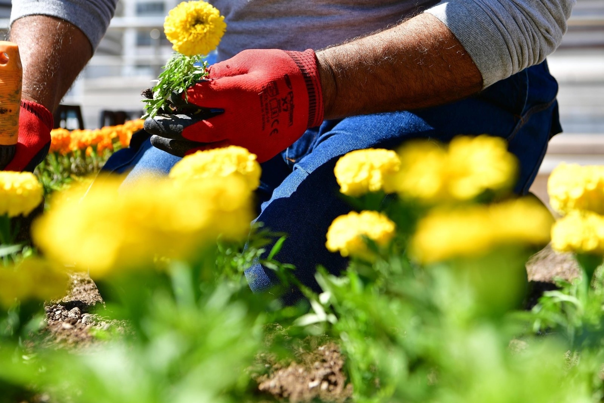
1. Give your best guess for how wide the glove with rubber palm located at [246, 106] is. Report lengths in millimetres. Reply in plain English.
The real-world width of the glove with rubber palm located at [246, 106] is close to 103 mm.
2. How far does the glove with rubber palm located at [246, 106] sit from the blue jeans located at [318, 152]? Report lengths in millimetres. Reply in plain English.
The blue jeans located at [318, 152] and the glove with rubber palm located at [246, 106] sit about 187 mm from each other.
